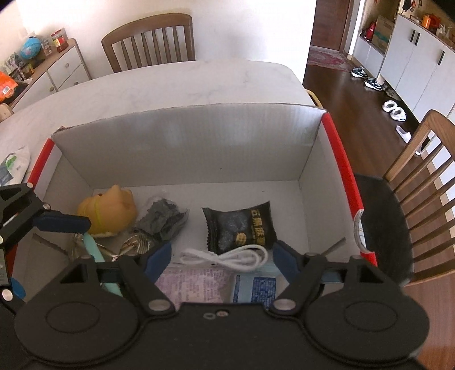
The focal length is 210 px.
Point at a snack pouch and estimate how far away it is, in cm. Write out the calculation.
Pixel: (240, 226)
Opposite edges: (207, 231), (273, 225)
Size in the image = √((273 - 207)² + (231 - 225)²) = 66 px
Actual size ≈ 6.0 cm
Distance from the camera = focal length × actual size / size in the image = 210 × 6.0 / 66 = 19.1 cm
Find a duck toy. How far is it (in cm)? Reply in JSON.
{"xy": [109, 210], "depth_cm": 18.5}
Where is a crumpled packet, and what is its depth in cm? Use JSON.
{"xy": [163, 217], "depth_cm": 20.1}
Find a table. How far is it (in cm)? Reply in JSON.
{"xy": [171, 82], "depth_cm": 37.1}
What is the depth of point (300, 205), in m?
0.23
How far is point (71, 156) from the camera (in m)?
0.19
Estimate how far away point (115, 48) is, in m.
0.75
